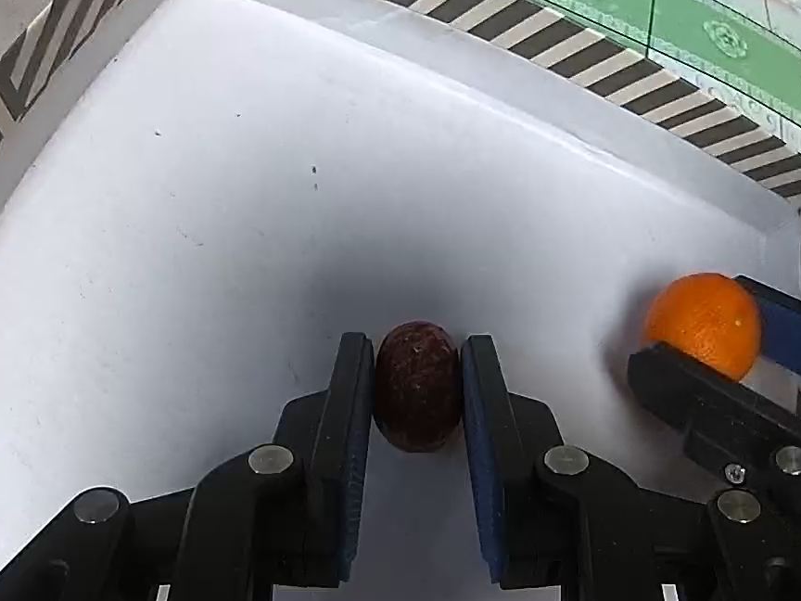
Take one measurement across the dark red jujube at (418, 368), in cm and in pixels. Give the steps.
Actual size ≈ 2.9 cm
Edge pixels: (418, 320), (418, 453)
Size in the image = 453 - 320 = 133 px
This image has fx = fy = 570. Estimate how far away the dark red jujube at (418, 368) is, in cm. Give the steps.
Distance = focal length × actual size / size in the image = 570 × 2.9 / 133 = 12.4 cm
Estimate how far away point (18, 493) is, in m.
0.096
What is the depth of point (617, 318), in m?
0.146
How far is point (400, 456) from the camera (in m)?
0.121
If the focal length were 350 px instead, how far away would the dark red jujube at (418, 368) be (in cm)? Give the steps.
Distance = focal length × actual size / size in the image = 350 × 2.9 / 133 = 7.6 cm
